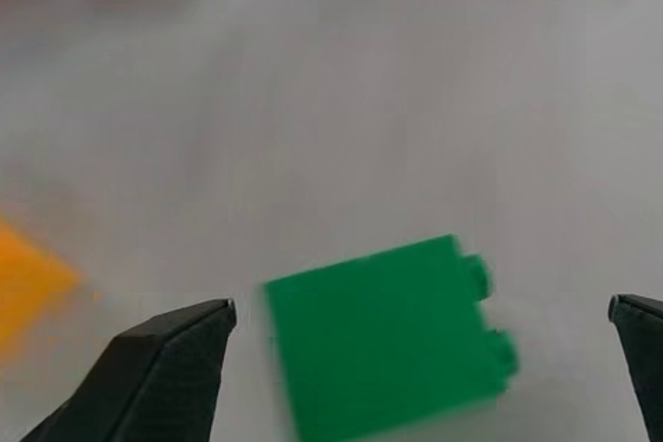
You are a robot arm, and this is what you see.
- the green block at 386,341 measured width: 4 centimetres
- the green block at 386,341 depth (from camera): 10 centimetres
